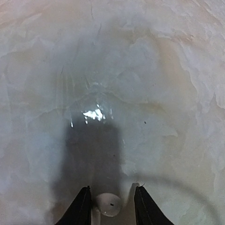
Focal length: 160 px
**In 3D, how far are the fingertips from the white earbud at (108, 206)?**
1.1cm

